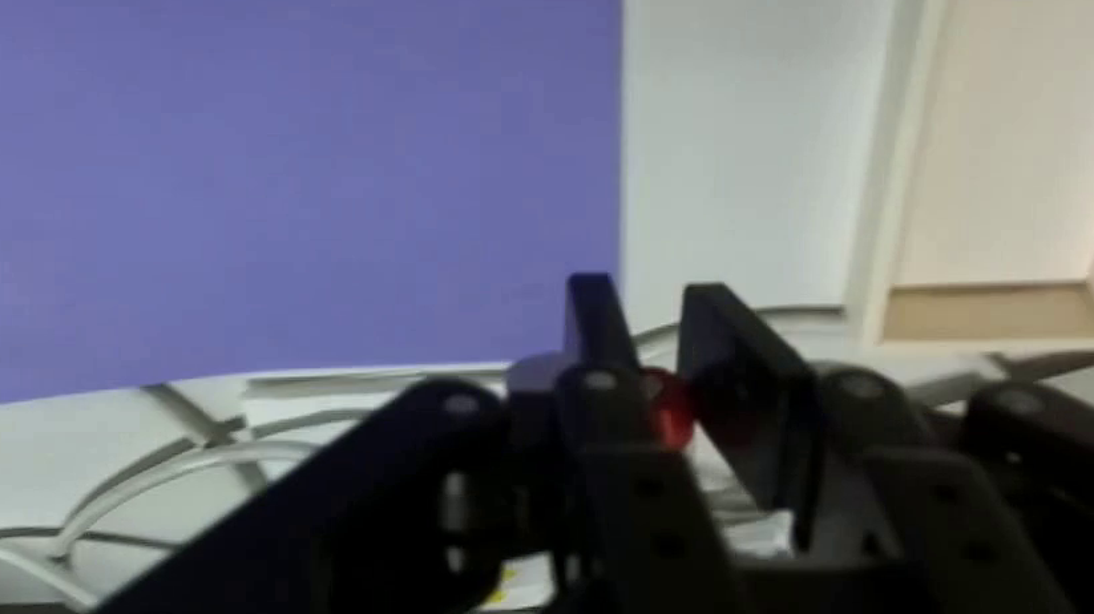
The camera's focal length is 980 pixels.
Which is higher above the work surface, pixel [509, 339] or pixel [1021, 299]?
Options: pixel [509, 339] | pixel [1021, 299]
pixel [1021, 299]

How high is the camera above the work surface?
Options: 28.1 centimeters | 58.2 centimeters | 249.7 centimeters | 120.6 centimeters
28.1 centimeters

